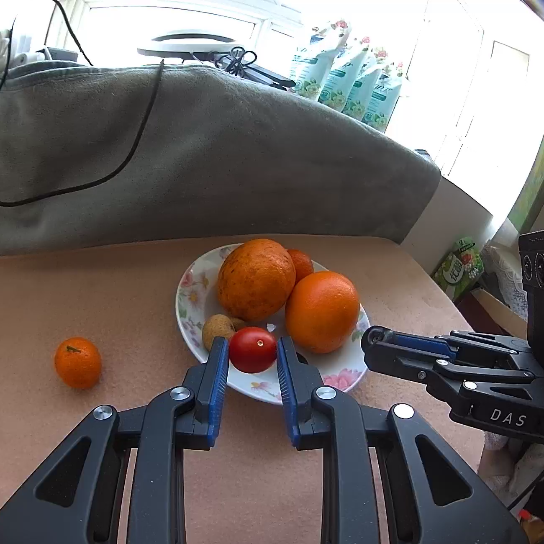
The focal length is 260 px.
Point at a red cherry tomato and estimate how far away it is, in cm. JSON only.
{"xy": [252, 344], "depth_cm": 11.8}
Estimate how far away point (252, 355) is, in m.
0.117
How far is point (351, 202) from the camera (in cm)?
34.2
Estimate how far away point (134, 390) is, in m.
0.159
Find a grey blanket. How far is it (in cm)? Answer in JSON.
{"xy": [233, 155], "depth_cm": 21.9}
